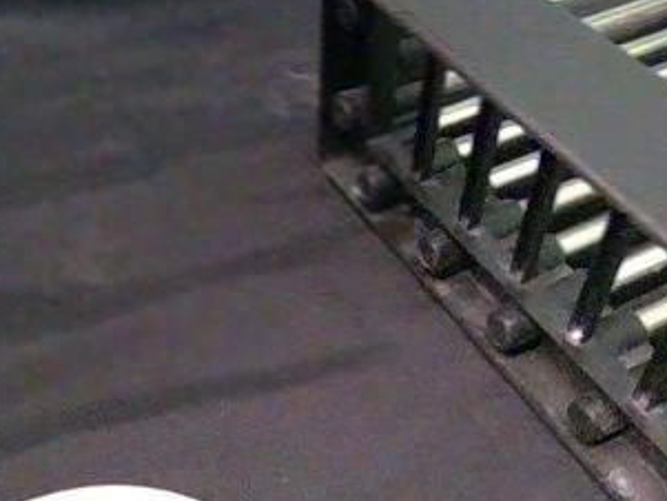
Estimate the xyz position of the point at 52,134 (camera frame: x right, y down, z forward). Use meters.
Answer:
(-0.097, -0.039, 0.302)

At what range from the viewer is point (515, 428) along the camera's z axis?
21.4 cm

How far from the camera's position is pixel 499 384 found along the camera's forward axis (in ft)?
0.735

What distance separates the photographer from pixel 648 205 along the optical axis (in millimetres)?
146

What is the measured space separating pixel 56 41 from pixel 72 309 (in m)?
0.146

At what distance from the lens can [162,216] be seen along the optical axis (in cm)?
27.1

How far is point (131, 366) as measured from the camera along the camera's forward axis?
8.90 inches

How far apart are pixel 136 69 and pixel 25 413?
0.158 metres

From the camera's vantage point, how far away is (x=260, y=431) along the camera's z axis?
0.212 m

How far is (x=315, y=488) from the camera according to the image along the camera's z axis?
20.0 centimetres

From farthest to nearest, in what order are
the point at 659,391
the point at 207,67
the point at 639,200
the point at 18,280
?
1. the point at 207,67
2. the point at 18,280
3. the point at 659,391
4. the point at 639,200

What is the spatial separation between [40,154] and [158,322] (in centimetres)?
9.1

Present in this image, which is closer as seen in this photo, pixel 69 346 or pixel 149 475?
pixel 149 475

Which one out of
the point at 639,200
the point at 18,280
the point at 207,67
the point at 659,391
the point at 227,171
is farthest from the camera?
the point at 207,67

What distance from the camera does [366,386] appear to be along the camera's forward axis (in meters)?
0.223

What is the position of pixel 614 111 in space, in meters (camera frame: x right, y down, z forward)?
(0.050, -0.024, 0.164)

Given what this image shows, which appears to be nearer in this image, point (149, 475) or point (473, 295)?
point (149, 475)

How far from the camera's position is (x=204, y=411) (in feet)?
0.708

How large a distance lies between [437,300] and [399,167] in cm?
3.9

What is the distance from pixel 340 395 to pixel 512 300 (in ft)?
0.162

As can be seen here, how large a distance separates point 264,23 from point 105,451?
0.667 ft

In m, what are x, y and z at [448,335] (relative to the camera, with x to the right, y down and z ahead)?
(0.031, 0.023, 0.236)
